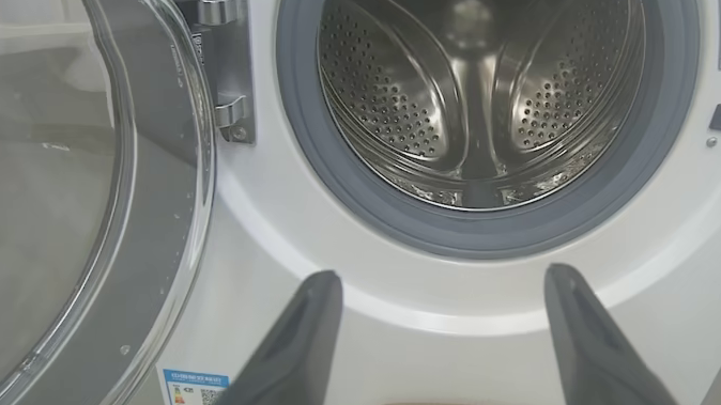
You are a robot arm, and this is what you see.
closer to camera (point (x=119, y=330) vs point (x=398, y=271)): Point (x=119, y=330)
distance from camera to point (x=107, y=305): 13.0 inches
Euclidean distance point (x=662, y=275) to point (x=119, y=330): 17.1 inches
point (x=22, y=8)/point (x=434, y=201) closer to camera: Point (x=22, y=8)
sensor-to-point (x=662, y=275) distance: 17.8 inches
